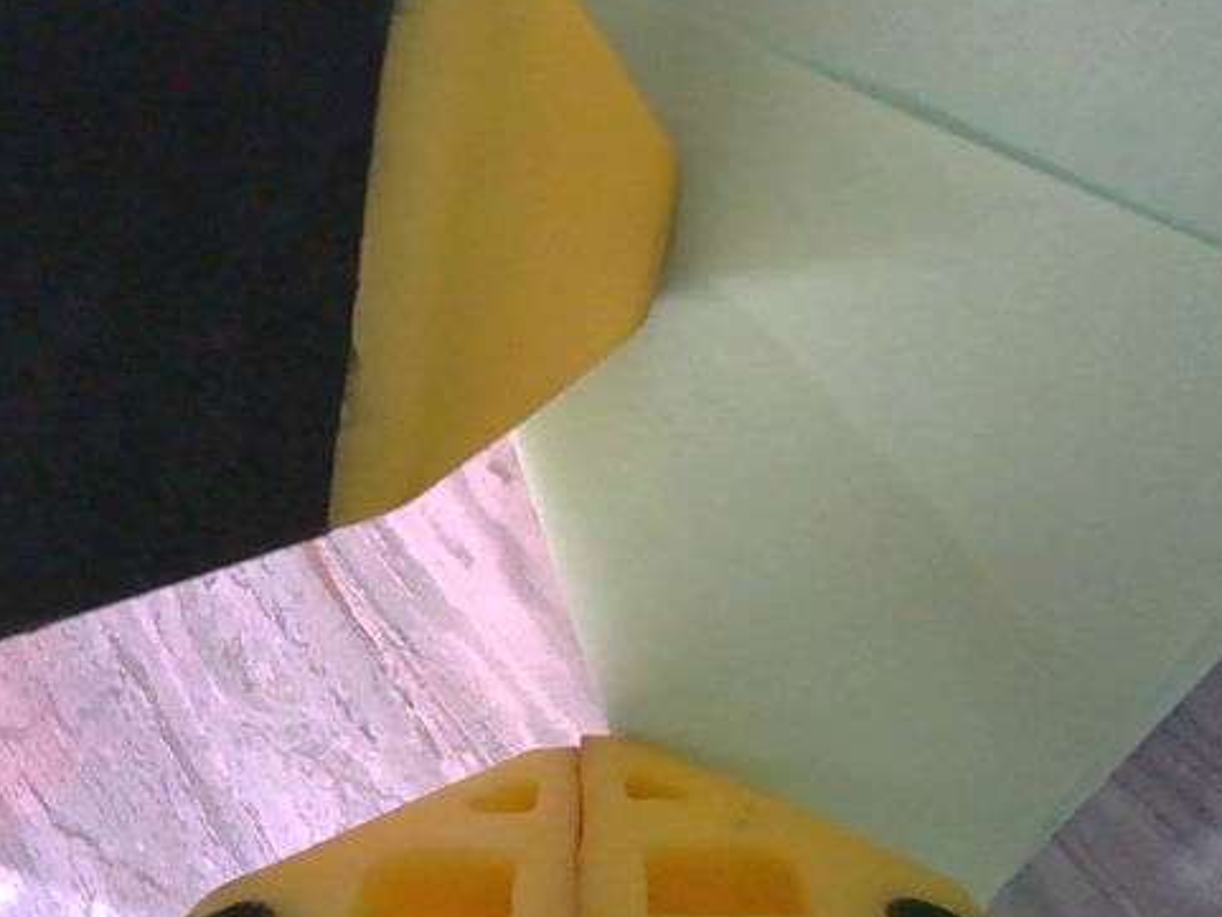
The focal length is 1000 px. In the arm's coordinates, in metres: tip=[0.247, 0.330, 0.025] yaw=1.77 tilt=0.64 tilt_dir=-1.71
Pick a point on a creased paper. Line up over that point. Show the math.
Creased paper: pixel (974, 468)
Where the gripper would land: (630, 749)
Offset right in the image ~ 0.030 m
Offset up in the image ~ 0.035 m
Image right, in the arm's axes = (cos(yaw), sin(yaw)) = (cos(1.77), sin(1.77)) = (-0.198, 0.980)
Image up, in the arm's axes = (-sin(yaw), cos(yaw)) = (-0.980, -0.198)
Move = offset right * image right + offset up * image up = 0.030 * (-0.198, 0.980) + 0.035 * (-0.980, -0.198) = (-0.040, 0.022) m
Target = tip + move = (0.247, 0.330) + (-0.040, 0.022) = (0.207, 0.352) m
Distance to move = sqrt((-0.040)**2 + 0.022**2) = 0.046 m
Lined up to begin with (within 0.02 m)? 0.046 >= 0.02, so no
